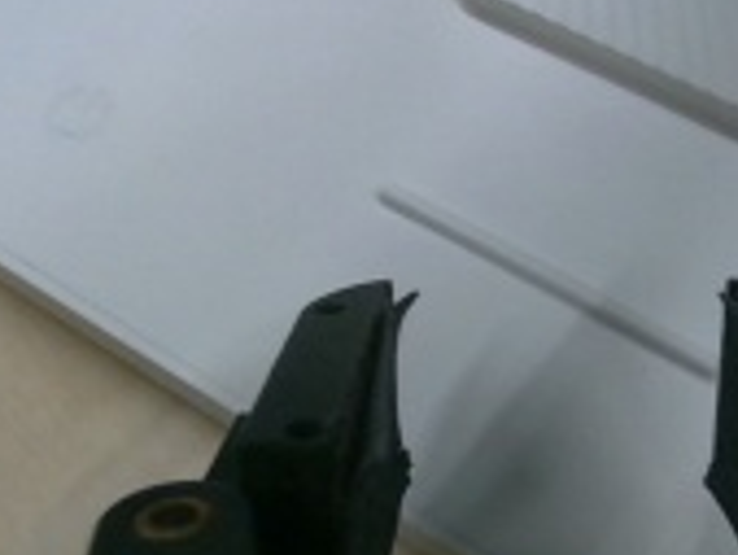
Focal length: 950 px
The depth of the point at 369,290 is 3.6in.
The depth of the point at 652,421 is 4.7in.
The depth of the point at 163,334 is 5.2in.
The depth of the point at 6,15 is 6.5in.
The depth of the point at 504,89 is 5.9in.
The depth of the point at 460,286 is 5.2in.
